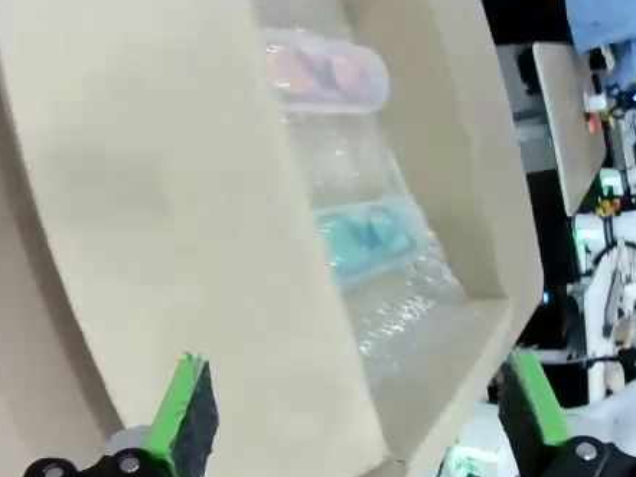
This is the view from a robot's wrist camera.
In three-dimensional space, how far apart are the spot at (367, 150) and the spot at (492, 62)?
[A] 16.9 cm
[B] 48.7 cm
[C] 28.7 cm
=> B
Need the farther of the spot at (492, 62) and the spot at (367, 150) from the camera.
[A] the spot at (492, 62)
[B] the spot at (367, 150)
=> A
Find the depth of the spot at (33, 342).
[A] 14.0 cm
[B] 41.9 cm
[C] 24.2 cm
=> C
